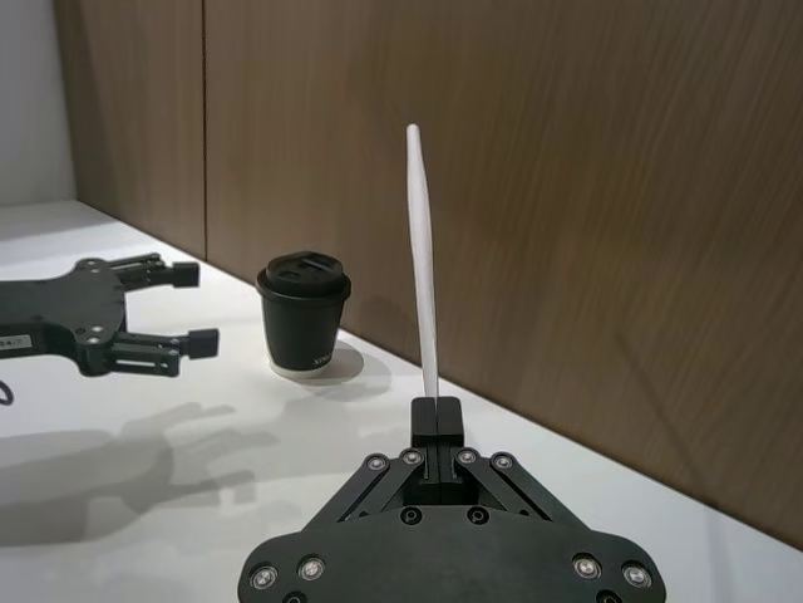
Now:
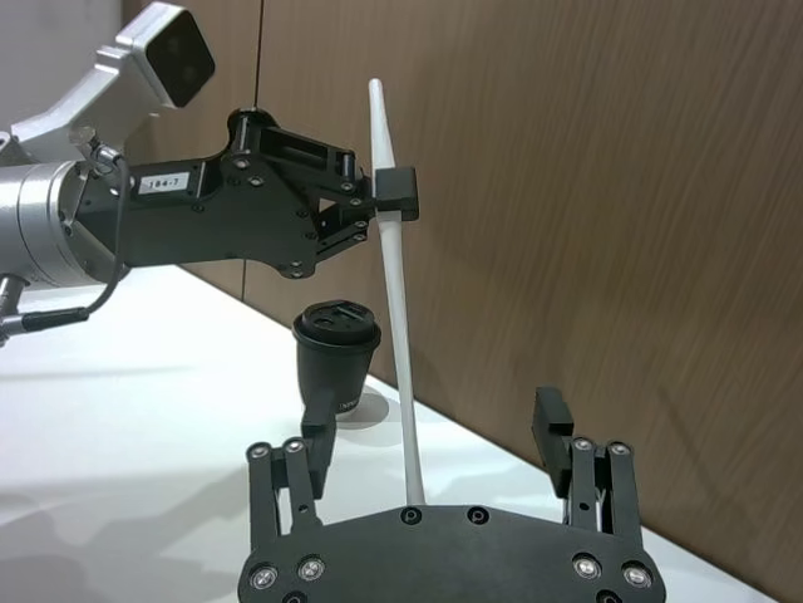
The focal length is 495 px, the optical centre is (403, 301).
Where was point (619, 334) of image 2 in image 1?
[600, 273]
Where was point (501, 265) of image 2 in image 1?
[475, 206]
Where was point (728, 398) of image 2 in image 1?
[712, 333]
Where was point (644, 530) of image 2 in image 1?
[626, 470]
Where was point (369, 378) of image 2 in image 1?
[341, 332]
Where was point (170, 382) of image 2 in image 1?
hidden
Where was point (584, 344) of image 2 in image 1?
[563, 285]
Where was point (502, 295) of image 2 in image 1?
[477, 238]
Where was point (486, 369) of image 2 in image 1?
[462, 317]
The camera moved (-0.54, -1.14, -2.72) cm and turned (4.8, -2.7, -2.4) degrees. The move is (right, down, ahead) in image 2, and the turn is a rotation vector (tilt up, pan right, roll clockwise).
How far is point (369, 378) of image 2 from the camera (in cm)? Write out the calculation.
Same point in image 1: (341, 332)
Lens distortion: small
Without the rotation = (341, 332) rotated by (-4.8, 2.7, 2.4) degrees = (362, 372)
Disparity in x = 362 - 369 = -7 px, too small to triangulate
Depth by eye ≈ 59.8 cm
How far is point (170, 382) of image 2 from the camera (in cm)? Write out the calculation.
Same point in image 1: hidden, so can't triangulate
Depth by eye ≈ 52.2 cm
